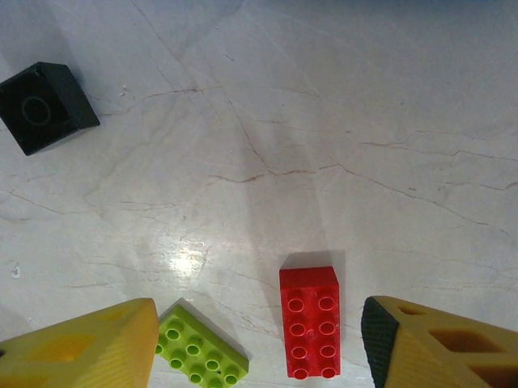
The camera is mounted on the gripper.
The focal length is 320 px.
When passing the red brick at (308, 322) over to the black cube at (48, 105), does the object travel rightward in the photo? no
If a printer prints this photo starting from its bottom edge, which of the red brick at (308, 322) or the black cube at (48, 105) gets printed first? the red brick
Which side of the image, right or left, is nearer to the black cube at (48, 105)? left
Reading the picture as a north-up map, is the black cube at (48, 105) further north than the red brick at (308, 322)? yes
